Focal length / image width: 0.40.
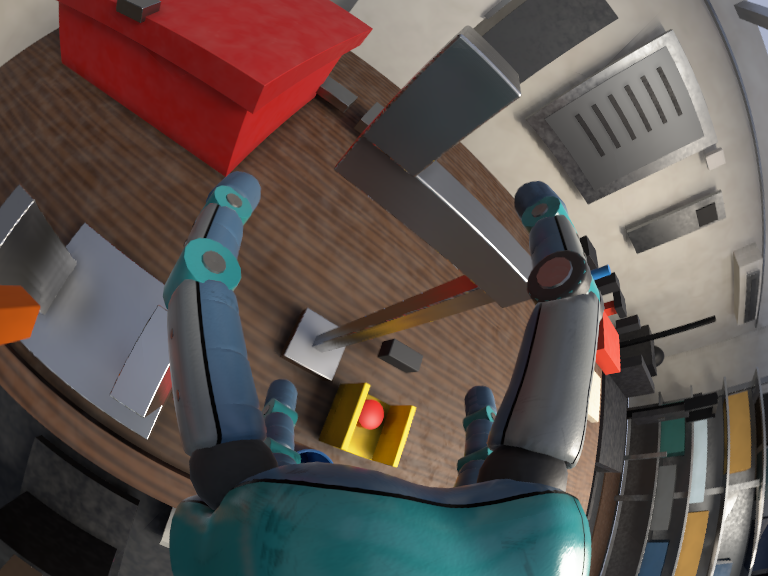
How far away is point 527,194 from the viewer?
3.49 inches

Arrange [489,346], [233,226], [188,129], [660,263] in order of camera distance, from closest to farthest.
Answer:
[233,226], [188,129], [489,346], [660,263]

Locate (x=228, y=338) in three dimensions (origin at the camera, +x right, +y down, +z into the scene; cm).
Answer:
(-2.9, 0.9, 5.2)

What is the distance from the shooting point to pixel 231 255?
6.6 cm

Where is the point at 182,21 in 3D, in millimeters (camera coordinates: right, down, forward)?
(-313, -414, 280)

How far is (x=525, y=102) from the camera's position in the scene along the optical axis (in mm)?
2254

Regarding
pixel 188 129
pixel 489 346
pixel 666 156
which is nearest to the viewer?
pixel 188 129

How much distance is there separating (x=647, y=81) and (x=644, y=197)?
1390 millimetres

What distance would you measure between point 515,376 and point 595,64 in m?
3.03

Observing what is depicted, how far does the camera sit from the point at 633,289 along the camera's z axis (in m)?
3.47

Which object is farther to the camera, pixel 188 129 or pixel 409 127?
pixel 188 129

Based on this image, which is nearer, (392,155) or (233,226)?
(233,226)

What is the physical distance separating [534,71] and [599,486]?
5.09 meters

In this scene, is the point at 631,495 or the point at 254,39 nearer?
the point at 254,39

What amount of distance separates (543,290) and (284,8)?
698 mm

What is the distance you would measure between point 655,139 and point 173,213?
329.0 centimetres

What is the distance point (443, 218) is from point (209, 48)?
0.43 metres

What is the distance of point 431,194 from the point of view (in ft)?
0.60

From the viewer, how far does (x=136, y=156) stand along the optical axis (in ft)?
1.45

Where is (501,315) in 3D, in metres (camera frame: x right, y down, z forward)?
(0.378, 0.088, 0.949)

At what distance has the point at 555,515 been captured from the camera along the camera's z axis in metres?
0.03

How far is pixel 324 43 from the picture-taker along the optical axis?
17.41 inches

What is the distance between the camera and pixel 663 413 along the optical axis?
2482 mm
